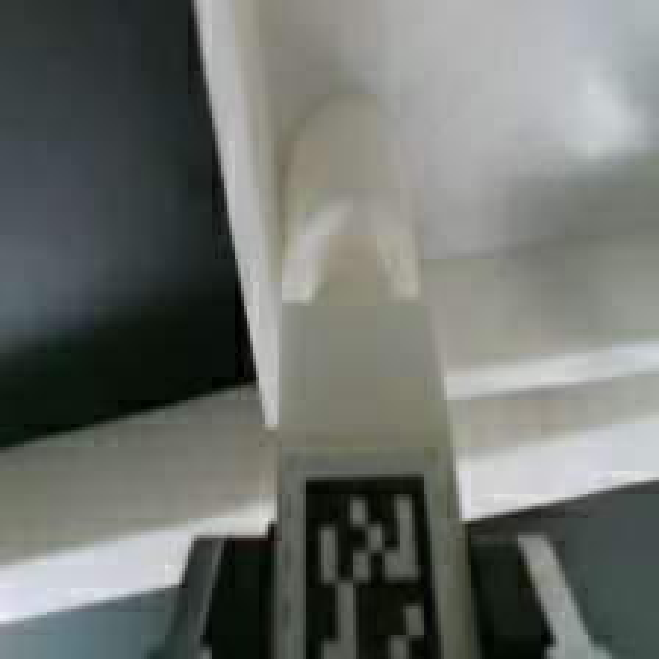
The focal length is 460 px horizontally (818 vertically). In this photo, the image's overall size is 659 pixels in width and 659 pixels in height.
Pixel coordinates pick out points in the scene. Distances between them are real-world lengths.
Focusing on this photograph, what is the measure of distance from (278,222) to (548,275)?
83mm

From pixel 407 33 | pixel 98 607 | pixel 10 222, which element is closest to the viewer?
pixel 407 33

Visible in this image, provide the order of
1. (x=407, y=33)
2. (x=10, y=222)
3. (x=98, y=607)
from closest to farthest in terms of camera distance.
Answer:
1. (x=407, y=33)
2. (x=10, y=222)
3. (x=98, y=607)

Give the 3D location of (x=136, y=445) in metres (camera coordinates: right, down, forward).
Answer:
(-0.070, 0.024, 0.166)

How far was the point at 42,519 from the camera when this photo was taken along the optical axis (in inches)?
6.30

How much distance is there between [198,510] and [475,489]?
8.9 cm

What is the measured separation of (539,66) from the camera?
0.395ft

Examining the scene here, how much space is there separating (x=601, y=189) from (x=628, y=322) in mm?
23

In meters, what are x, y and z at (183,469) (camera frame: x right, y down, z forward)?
(-0.051, 0.028, 0.159)

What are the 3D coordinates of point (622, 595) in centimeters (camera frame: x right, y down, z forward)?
(15.6, 8.3, 25.2)

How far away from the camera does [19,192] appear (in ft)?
0.43

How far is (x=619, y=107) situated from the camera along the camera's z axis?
0.414ft

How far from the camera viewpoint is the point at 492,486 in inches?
5.85

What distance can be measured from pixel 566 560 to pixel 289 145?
0.638ft

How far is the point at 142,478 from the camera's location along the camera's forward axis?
0.16m

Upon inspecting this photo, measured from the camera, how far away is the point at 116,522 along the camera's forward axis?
0.508 ft

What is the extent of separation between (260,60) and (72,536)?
0.11 meters

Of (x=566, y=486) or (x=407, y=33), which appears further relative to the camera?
(x=566, y=486)

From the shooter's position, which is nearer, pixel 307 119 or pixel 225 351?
pixel 307 119

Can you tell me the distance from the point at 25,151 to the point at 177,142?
0.04 m

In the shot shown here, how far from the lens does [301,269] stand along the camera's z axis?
96 millimetres

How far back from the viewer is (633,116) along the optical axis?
12.7 centimetres

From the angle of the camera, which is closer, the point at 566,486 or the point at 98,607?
the point at 566,486
